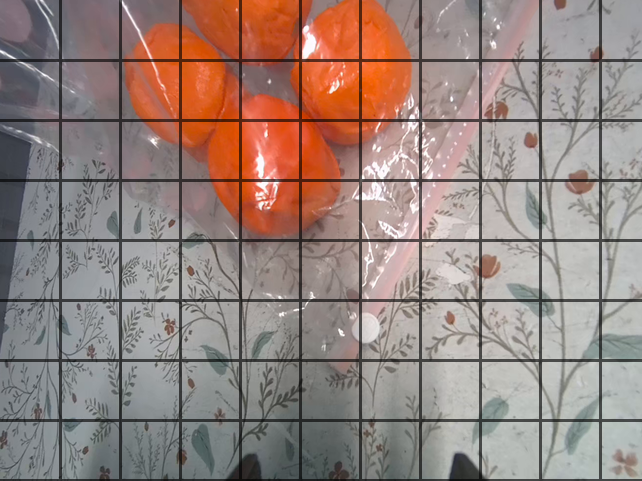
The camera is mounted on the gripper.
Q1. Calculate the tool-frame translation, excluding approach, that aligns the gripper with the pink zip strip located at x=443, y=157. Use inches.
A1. Right by 2.1 inches, then up by 2.4 inches.

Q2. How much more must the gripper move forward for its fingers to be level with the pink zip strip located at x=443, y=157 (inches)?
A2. 5.6 inches.

